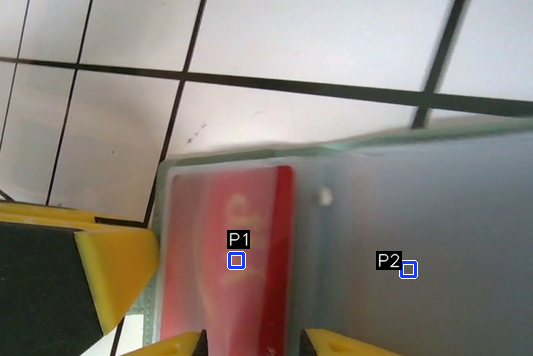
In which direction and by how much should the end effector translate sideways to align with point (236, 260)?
Left: 0.5 cm

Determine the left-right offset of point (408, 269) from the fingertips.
Right: 4.1 cm

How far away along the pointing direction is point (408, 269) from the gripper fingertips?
0.9 cm

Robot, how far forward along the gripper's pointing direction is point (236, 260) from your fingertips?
2.4 cm

